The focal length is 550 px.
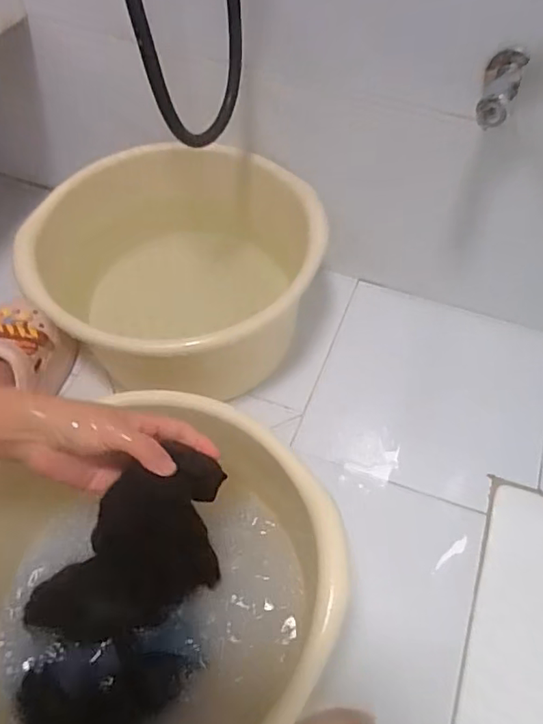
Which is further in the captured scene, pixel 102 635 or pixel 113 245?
pixel 113 245

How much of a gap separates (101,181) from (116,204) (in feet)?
0.111

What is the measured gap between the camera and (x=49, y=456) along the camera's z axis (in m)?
0.419

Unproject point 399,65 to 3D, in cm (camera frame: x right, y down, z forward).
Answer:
(15.4, -35.1, 65.1)

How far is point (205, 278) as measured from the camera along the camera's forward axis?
81.3 cm

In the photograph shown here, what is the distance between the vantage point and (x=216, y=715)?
1.595 ft

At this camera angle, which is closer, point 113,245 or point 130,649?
point 130,649

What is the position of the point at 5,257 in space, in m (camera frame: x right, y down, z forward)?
(-0.424, -0.167, 0.922)

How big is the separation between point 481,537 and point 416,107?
530mm

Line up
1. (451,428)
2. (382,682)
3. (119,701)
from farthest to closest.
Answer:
(451,428) > (382,682) > (119,701)

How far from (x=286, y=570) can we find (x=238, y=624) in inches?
2.67

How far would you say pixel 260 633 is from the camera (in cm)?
51.2

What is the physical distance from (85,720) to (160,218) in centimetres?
59.7

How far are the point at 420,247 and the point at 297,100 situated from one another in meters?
0.268

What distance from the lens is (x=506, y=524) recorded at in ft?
2.037

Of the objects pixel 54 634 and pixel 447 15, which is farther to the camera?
pixel 447 15

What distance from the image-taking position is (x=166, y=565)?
510 millimetres

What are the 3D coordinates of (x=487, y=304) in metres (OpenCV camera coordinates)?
(0.322, -0.085, 0.789)

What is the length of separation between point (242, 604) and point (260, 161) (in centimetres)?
55.2

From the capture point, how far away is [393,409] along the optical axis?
72.6 cm

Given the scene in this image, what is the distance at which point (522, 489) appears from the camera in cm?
64.0

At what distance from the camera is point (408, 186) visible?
0.761 m

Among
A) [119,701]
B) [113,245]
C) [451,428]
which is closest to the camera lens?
[119,701]
